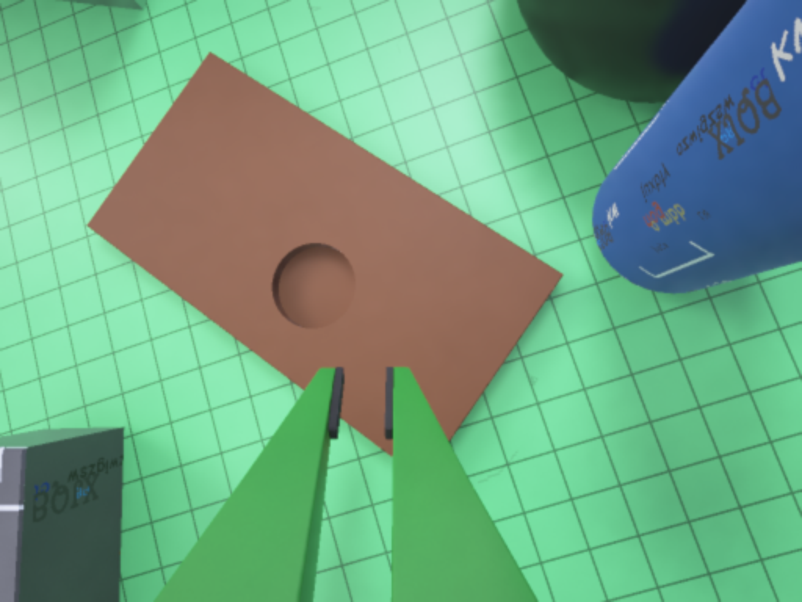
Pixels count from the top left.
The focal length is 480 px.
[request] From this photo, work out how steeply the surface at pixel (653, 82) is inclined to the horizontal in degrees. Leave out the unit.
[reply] 78
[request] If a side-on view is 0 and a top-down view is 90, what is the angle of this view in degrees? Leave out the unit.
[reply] 80
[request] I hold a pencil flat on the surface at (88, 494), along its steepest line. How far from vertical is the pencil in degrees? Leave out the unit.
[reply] 0
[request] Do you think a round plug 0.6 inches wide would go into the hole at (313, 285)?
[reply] yes
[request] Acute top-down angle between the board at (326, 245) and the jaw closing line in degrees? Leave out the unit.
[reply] 35
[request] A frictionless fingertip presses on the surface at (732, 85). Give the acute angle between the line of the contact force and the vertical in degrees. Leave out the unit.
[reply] 90
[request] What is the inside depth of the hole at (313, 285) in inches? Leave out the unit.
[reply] 0.3
